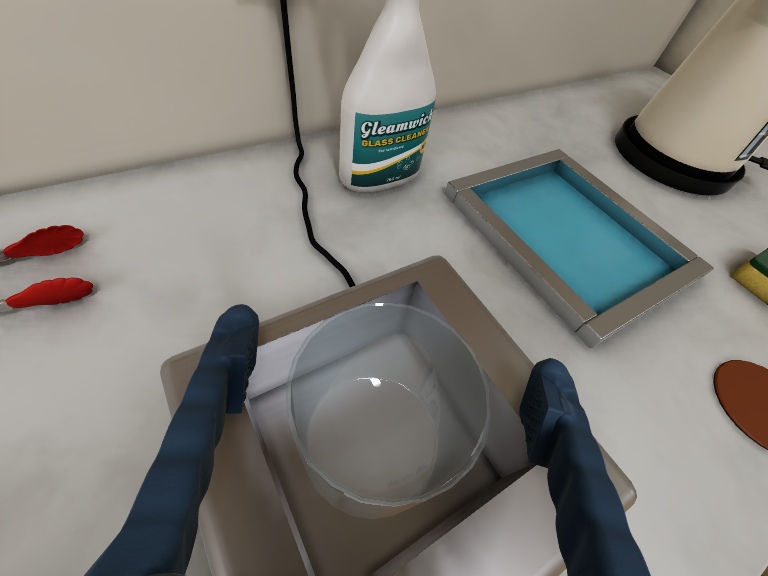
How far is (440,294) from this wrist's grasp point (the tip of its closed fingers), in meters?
0.068

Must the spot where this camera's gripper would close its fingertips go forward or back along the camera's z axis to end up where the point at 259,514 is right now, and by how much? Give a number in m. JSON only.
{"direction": "back", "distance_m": 0.025}

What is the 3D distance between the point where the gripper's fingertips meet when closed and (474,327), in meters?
0.065

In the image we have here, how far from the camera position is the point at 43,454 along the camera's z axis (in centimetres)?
24.5

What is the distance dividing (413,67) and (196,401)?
13.88 inches

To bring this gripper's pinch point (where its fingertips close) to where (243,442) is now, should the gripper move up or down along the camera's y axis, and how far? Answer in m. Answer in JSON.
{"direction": "down", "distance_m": 0.034}

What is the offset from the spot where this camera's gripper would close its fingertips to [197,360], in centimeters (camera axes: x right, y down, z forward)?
(-9.7, 0.2, 1.0)

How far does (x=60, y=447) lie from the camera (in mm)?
249

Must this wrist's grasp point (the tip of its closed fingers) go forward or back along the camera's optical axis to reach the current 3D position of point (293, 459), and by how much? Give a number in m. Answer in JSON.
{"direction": "forward", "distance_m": 0.043}

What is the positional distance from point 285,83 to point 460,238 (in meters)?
0.279

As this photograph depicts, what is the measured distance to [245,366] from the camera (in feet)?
0.444

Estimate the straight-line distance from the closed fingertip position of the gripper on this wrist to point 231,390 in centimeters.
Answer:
7.1

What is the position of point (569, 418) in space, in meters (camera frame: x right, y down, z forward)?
(0.066, 0.047, 0.132)

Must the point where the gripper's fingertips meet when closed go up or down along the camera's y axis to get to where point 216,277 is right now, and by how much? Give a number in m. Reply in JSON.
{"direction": "up", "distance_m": 0.044}

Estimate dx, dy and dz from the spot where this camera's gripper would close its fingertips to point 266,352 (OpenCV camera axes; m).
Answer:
(-0.068, 0.001, 0.027)

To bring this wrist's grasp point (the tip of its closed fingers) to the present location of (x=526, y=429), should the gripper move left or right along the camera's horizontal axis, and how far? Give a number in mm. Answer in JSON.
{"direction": "right", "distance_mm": 56}

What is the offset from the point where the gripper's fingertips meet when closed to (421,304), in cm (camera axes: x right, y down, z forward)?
(2.0, -2.4, 6.3)

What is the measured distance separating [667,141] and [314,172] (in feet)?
1.598

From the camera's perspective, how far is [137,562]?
64mm

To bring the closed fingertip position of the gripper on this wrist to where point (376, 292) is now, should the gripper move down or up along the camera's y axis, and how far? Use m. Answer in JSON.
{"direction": "up", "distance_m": 0.032}
